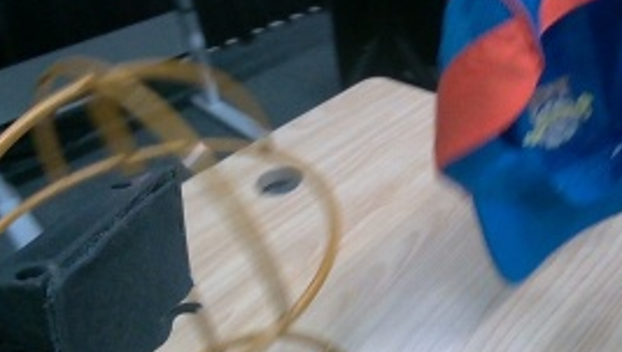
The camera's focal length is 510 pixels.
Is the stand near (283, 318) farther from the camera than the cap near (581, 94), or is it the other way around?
The stand lies farther out.
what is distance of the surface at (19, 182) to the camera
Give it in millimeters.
1753 mm or so.
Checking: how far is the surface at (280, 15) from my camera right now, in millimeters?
About 2583 mm from the camera.
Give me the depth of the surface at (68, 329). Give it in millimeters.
Approximately 68 mm.
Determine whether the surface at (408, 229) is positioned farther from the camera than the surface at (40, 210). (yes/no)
No.
